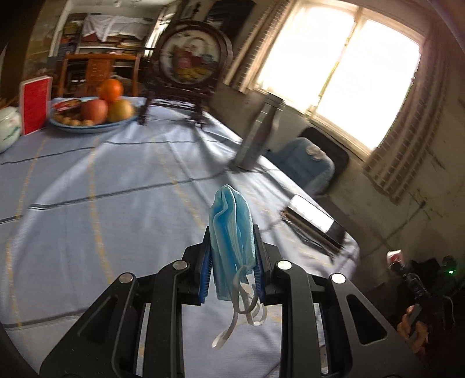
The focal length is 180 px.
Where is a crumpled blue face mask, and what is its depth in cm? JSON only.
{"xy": [231, 230], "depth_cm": 9.8}
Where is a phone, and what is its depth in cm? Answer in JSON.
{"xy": [314, 221], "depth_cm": 37.1}
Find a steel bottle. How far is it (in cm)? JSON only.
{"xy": [259, 134], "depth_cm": 43.3}
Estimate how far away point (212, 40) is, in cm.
42.5
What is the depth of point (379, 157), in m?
0.728
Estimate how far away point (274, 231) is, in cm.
32.4
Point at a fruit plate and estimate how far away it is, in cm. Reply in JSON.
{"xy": [93, 122], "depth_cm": 33.5}
